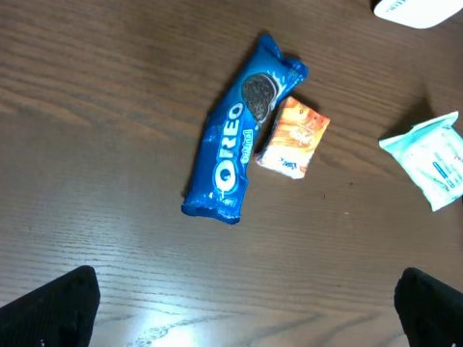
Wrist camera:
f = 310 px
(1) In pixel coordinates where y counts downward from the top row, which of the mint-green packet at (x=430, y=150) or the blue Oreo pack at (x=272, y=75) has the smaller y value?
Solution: the blue Oreo pack
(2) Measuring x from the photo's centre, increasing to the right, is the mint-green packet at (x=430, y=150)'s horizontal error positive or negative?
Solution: positive
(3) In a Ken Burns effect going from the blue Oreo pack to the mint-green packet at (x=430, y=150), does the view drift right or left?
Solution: right
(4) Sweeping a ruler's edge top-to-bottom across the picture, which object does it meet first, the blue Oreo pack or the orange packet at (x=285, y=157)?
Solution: the blue Oreo pack
